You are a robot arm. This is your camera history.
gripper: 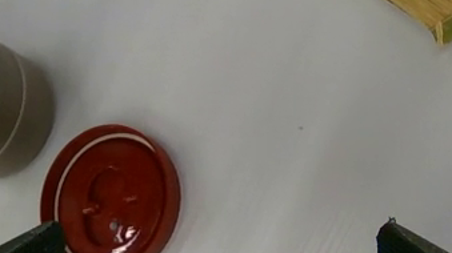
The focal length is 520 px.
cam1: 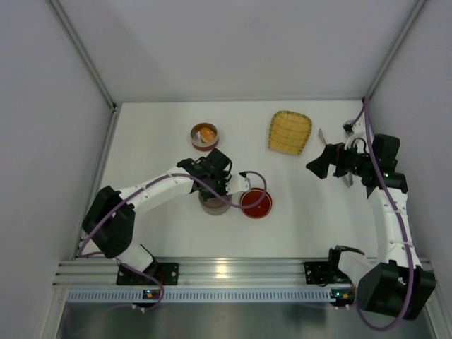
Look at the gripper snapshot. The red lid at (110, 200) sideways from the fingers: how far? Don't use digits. nine centimetres left
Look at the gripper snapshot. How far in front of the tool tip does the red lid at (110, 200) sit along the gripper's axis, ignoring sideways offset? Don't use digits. sixteen centimetres
